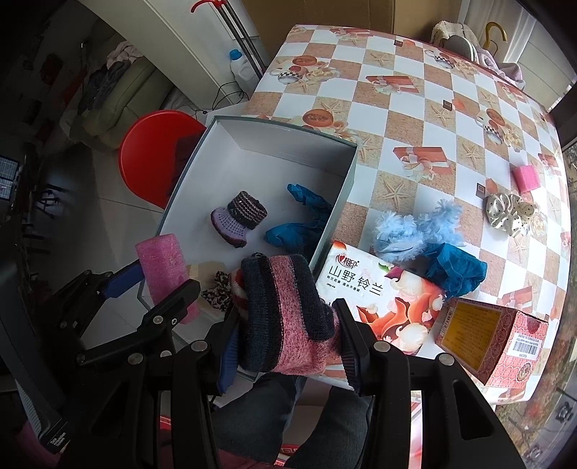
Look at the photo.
Estimate the camera's range to the spot at <292, 275>. Report lengths in centimetres.
Answer:
About 10.0 cm
Estimate the camera's range to the spot at <337, 150>. Report lengths in centimetres.
Answer:
About 24.2 cm
Estimate the camera's range to the spot at <232, 252>. Report lengths in centimetres.
Answer:
About 33.6 cm
